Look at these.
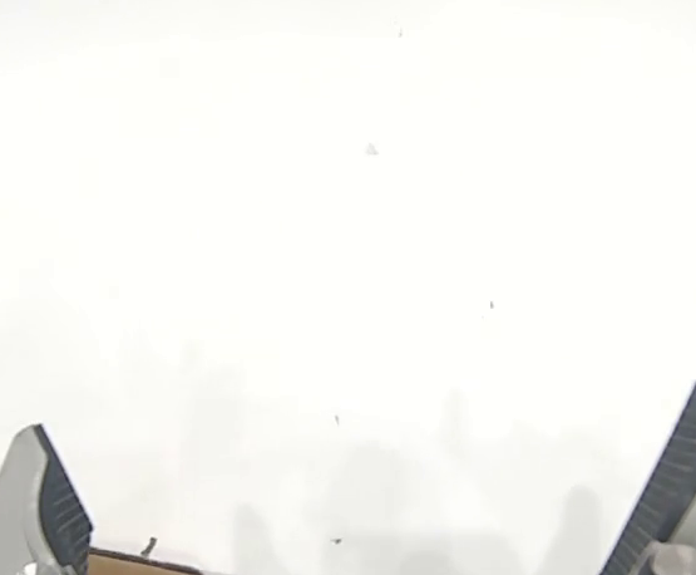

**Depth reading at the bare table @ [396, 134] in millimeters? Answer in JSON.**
{"value_mm": 312}

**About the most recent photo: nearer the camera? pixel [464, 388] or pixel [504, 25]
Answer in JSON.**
{"value": "pixel [464, 388]"}

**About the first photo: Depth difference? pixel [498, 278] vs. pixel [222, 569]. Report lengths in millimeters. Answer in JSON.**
{"value_mm": 42}

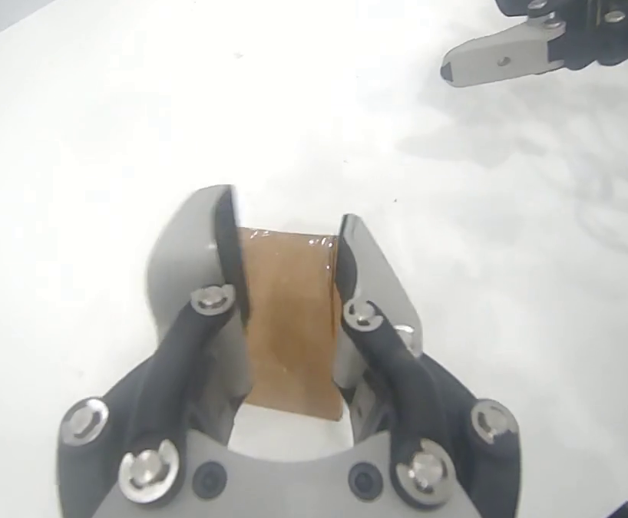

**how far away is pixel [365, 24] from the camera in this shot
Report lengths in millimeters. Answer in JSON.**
{"value_mm": 307}

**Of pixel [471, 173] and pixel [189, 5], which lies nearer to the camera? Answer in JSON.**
{"value": "pixel [471, 173]"}

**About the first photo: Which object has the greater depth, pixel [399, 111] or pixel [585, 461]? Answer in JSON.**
{"value": "pixel [399, 111]"}

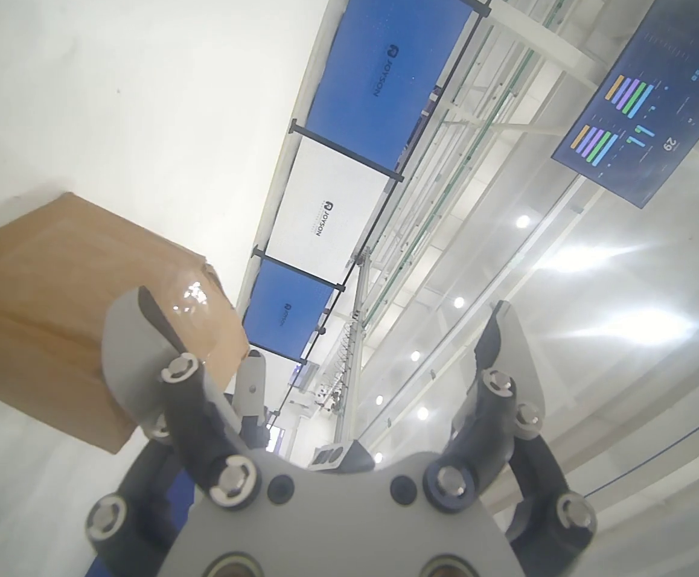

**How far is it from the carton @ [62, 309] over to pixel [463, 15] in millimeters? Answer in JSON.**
{"value_mm": 3239}

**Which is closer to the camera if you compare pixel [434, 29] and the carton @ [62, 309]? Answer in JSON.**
{"value": "carton @ [62, 309]"}

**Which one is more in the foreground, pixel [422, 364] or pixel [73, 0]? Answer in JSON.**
{"value": "pixel [73, 0]"}

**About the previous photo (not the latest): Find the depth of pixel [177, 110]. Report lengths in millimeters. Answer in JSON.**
{"value_mm": 297}

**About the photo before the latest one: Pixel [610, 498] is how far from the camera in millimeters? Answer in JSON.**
{"value_mm": 224}

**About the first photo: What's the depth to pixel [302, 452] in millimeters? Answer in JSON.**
{"value_mm": 233}

